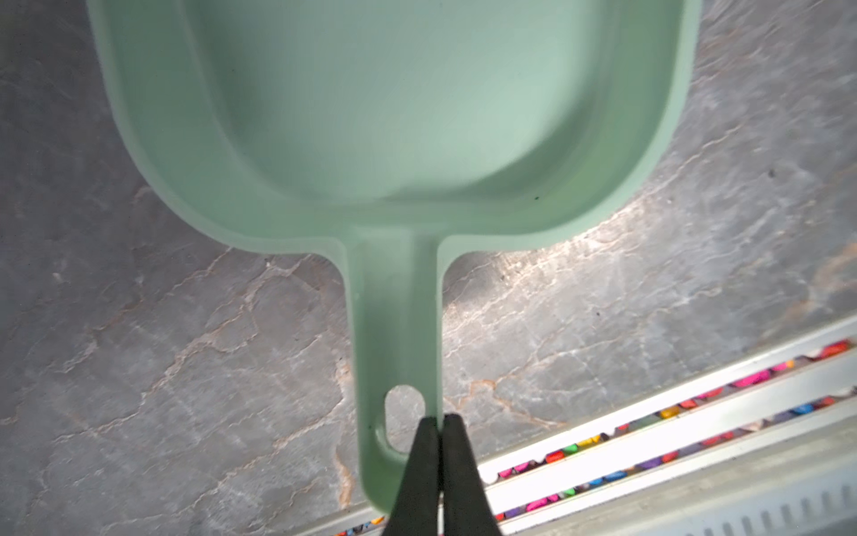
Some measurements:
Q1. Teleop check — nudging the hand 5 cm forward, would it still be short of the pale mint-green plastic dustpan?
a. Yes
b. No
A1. a.

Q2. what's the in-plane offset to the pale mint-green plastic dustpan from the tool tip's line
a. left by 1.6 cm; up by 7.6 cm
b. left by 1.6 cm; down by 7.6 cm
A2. a.

